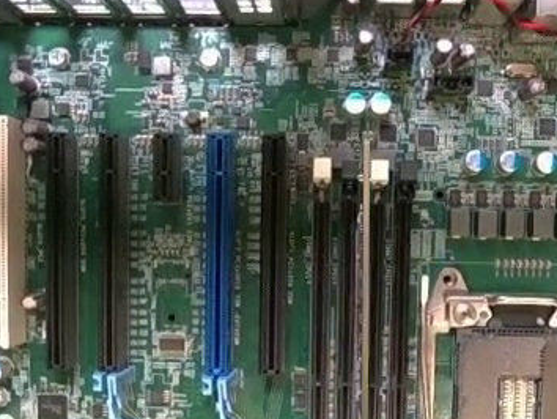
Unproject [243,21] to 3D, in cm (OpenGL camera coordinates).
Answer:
(-1.3, 7.0, -24.2)

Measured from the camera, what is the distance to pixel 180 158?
0.241 metres

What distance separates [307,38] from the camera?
0.802 ft

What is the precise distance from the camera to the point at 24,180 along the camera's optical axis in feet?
0.798

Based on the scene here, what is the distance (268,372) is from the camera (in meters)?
0.232

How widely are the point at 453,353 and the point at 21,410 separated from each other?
17.2 cm

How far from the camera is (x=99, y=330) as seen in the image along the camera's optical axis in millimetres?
240

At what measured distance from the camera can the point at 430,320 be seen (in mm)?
232

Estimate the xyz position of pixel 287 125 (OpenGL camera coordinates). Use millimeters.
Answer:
(4, 32, -243)

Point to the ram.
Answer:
[367,284]

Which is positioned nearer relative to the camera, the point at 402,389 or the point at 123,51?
the point at 402,389

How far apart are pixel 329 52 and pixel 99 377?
0.150m

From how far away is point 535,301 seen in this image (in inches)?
9.05

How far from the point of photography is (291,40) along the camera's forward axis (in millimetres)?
245

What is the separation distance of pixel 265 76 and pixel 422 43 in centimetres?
6.1

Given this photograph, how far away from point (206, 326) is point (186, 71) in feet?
0.322

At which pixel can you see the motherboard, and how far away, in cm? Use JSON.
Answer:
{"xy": [123, 65], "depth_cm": 24.8}
